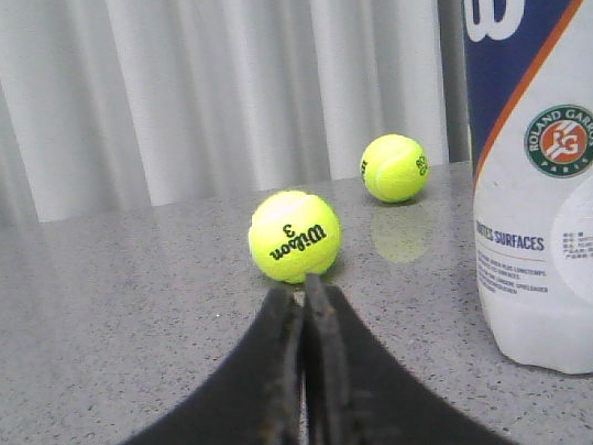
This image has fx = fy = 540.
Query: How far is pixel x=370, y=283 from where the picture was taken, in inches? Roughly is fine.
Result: 15 inches or so.
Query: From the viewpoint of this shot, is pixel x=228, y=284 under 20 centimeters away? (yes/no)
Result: no
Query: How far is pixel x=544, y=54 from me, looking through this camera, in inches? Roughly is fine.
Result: Maybe 8 inches.
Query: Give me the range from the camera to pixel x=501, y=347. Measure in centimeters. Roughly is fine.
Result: The depth is 28 centimeters.
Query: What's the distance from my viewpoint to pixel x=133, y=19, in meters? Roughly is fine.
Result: About 0.61 meters.
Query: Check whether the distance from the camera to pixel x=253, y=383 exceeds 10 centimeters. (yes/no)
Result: no
